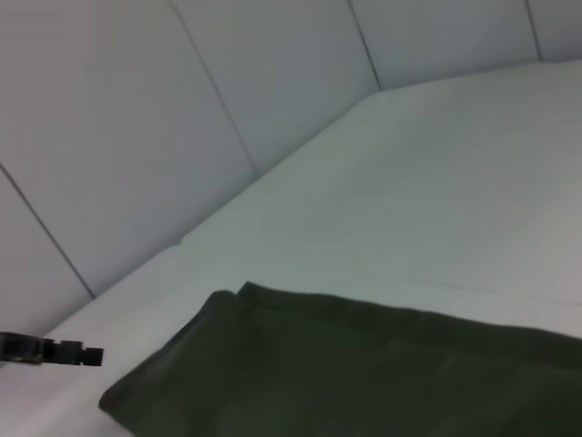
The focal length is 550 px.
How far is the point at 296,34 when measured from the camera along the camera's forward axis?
1.081 meters

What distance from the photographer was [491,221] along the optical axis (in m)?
0.573

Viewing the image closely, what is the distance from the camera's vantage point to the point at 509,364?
0.396 meters

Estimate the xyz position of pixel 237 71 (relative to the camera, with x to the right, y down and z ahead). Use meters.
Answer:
(-0.107, -0.272, 1.011)

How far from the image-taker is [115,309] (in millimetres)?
807

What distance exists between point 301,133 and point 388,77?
0.234m

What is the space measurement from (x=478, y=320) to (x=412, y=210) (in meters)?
0.237

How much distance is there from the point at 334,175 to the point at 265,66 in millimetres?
294

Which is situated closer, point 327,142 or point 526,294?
point 526,294

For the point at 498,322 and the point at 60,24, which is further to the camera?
the point at 60,24

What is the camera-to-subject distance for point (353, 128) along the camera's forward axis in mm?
1078

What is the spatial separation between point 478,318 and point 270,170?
0.673 m

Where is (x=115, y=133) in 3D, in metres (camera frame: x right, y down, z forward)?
(-0.288, -0.139, 0.886)

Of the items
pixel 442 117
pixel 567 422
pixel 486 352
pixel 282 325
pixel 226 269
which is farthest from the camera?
pixel 442 117

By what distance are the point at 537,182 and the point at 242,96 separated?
587mm

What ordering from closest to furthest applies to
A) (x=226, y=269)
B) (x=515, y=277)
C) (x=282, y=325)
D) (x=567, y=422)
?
1. (x=567, y=422)
2. (x=515, y=277)
3. (x=282, y=325)
4. (x=226, y=269)

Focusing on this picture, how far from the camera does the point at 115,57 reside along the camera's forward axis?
86.9 centimetres

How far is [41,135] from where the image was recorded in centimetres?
81.6

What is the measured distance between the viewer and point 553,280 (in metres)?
0.454

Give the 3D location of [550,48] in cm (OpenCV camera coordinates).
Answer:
(41.2, -27.8, 90.2)

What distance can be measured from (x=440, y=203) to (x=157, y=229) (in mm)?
510

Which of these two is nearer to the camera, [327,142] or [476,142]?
[476,142]

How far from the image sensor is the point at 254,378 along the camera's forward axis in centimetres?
51.0
